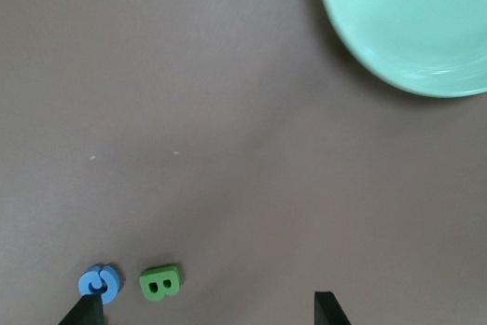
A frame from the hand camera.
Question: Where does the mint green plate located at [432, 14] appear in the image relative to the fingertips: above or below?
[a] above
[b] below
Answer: a

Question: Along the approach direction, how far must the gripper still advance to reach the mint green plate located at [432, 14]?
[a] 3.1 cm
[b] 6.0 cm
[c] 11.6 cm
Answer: c

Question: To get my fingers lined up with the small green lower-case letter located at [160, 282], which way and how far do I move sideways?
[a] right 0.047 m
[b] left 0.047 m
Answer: b

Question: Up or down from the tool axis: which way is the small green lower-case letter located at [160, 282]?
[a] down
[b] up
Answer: a

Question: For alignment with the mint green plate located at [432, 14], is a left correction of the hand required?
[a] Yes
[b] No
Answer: b

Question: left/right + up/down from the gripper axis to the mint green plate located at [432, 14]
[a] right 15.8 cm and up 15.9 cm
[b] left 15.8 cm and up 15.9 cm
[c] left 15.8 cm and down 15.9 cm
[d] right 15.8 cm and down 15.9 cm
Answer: a

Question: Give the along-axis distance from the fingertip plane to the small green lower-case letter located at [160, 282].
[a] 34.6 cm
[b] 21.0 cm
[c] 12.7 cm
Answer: c

